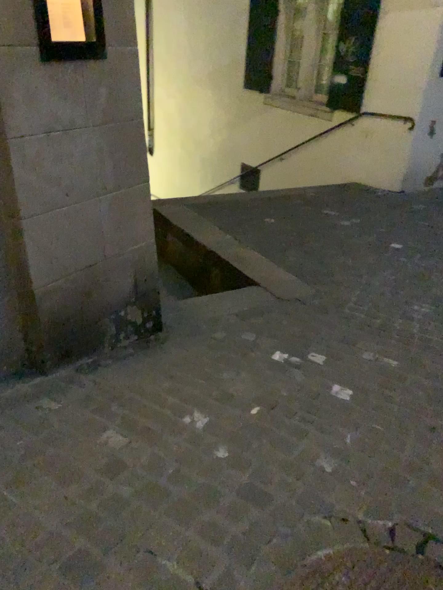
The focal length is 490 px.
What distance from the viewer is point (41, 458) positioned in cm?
172

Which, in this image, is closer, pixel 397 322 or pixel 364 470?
pixel 364 470

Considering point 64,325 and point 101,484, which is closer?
point 101,484

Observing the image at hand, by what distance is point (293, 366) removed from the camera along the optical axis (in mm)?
2582

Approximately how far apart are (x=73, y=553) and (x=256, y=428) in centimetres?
89

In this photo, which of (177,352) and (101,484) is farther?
(177,352)

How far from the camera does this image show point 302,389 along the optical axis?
2393 millimetres

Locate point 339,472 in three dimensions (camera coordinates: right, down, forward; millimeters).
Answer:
(452, 702, 1879)

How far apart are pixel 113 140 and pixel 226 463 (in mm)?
1460

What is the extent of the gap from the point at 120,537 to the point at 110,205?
1421mm

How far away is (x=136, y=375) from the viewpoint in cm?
234

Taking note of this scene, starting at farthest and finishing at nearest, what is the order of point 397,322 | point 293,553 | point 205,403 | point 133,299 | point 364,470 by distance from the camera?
1. point 397,322
2. point 133,299
3. point 205,403
4. point 364,470
5. point 293,553

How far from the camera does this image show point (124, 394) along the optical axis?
217 cm

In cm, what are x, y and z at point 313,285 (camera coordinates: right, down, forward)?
(67, -2, 355)

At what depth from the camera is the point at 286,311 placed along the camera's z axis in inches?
126

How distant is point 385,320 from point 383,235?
174cm

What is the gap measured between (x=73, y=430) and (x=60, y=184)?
98 centimetres

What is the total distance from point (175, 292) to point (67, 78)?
8.41 feet

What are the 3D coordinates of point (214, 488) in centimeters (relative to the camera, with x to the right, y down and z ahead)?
(-2, 70, 172)

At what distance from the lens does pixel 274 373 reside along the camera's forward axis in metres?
2.51

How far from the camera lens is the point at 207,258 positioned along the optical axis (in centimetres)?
458

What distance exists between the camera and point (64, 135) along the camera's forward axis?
196 centimetres

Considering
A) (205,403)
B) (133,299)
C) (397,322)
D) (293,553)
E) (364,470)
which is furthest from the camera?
(397,322)
